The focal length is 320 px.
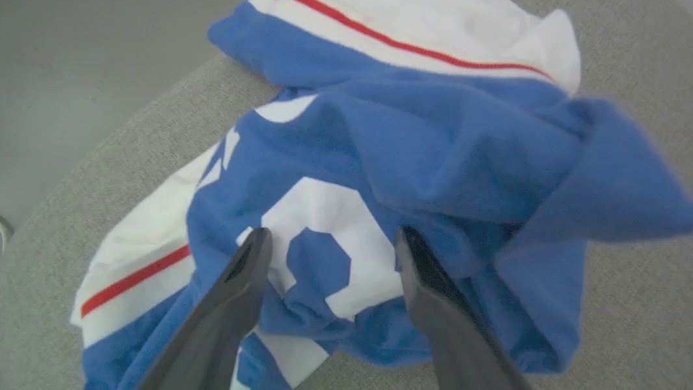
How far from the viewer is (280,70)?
0.156 meters

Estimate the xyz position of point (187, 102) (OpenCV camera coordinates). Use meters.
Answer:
(-0.093, -0.054, 0.183)

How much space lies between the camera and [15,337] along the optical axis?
154 mm

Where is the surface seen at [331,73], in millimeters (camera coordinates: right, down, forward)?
(-7, -56, 147)

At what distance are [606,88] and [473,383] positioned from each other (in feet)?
0.768

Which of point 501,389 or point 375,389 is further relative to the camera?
point 375,389

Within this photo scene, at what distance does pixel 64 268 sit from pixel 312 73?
163 mm

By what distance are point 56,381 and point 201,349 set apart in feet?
0.505

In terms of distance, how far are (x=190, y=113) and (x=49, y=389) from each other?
0.155 m

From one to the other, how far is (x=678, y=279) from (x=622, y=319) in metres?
0.048

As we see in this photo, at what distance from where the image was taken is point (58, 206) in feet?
0.560

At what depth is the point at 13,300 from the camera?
0.158m

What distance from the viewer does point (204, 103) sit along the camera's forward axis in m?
0.183

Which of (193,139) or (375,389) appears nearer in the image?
(375,389)

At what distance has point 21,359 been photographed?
15.2 cm

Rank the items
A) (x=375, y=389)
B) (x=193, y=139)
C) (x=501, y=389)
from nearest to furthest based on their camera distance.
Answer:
(x=501, y=389) → (x=375, y=389) → (x=193, y=139)

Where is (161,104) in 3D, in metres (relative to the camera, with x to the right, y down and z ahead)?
(-0.108, -0.052, 0.183)

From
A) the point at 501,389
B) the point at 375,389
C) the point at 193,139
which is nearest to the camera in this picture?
the point at 501,389

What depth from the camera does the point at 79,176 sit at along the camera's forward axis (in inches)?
6.87

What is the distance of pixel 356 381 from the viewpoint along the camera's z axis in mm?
146

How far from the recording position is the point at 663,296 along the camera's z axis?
16.6 cm

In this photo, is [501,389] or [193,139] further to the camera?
[193,139]
